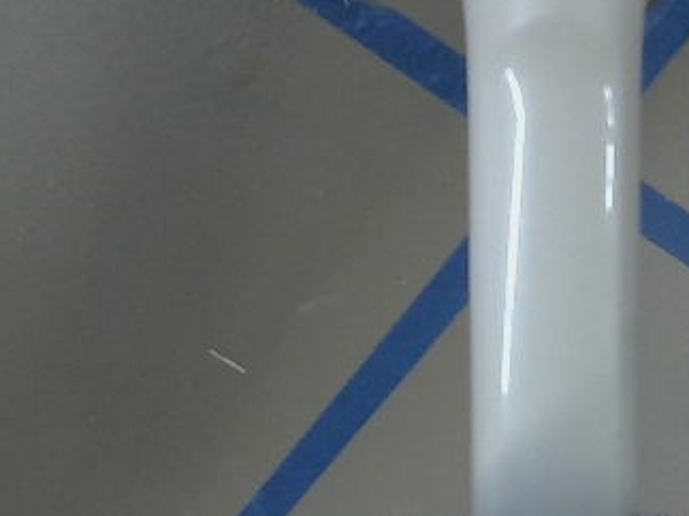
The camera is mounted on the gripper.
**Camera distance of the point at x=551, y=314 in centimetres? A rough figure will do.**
13

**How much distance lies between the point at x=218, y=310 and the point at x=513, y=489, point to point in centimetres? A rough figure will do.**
11

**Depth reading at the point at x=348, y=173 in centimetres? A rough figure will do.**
21

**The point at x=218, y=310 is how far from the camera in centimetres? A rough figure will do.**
23

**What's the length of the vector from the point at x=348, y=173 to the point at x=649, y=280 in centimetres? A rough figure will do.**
7

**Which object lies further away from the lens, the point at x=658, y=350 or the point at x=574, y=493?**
point at x=658, y=350

